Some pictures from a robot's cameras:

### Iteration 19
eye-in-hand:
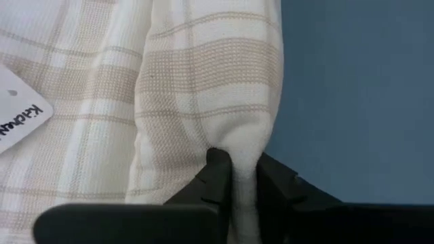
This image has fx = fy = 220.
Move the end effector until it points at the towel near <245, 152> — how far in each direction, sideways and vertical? 0.001 m right; 0.012 m up
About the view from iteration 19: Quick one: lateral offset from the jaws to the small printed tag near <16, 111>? 0.123 m left
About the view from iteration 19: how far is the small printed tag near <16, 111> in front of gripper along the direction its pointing 0.019 m

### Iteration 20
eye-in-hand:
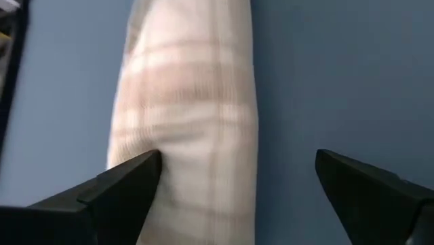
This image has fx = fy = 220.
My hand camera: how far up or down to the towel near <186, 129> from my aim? 0.017 m up
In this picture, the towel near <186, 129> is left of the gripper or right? left
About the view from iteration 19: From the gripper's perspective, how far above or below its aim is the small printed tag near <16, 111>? 0.021 m up
